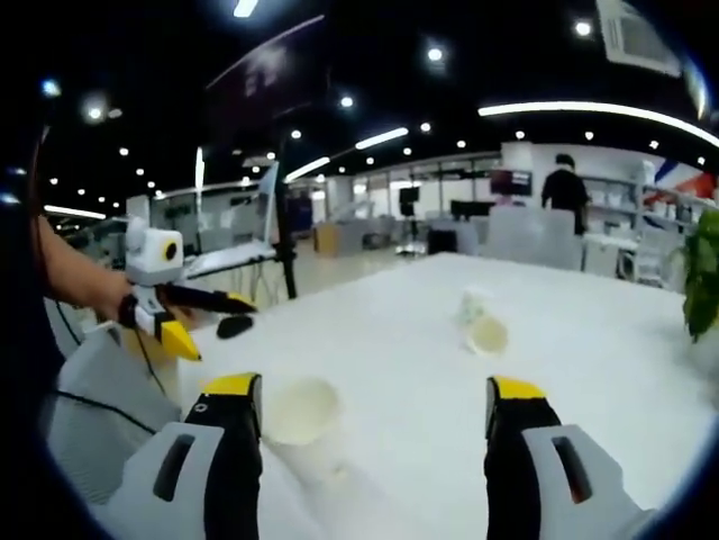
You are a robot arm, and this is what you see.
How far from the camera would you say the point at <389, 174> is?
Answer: 570.4 cm.
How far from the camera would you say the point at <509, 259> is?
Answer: 99.6 cm.
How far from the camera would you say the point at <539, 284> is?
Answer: 66.0 cm.
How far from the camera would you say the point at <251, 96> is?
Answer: 51.7 cm.
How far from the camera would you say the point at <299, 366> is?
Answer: 36.4 cm.
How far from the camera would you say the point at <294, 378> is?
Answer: 33.0 cm.
